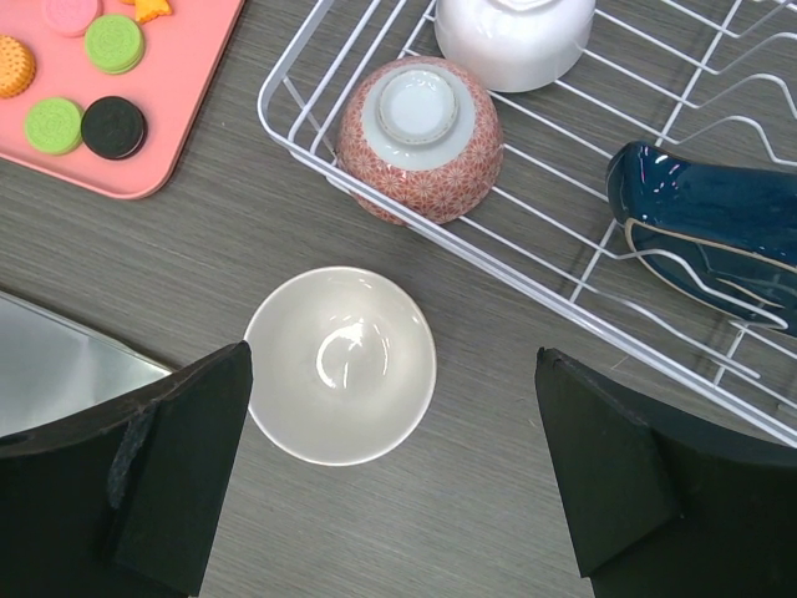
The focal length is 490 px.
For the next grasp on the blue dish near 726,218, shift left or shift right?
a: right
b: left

a: right

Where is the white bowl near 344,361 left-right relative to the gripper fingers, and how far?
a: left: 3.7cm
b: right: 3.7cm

a: left: 3.7cm

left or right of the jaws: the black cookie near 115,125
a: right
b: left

b: left

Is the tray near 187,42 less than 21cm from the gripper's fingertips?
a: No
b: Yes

a: No

